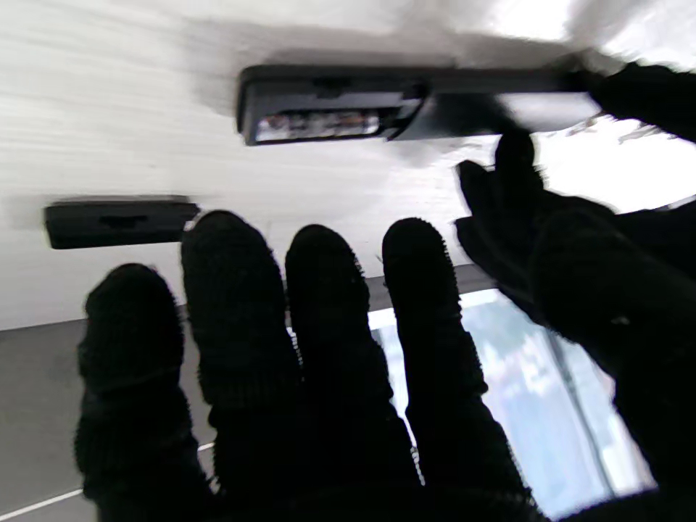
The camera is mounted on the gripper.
Along the camera's viewing axis, the loose black cover @ [117, 222] is 18.3cm out.
A string stretched from the spot at pixel [556, 143] to the loose black cover @ [117, 222] would measure 23.7cm.
The camera depth at the spot at pixel [391, 183] is 23.6cm.
The distance between the lens and the spot at pixel [429, 183] is 25.2cm.
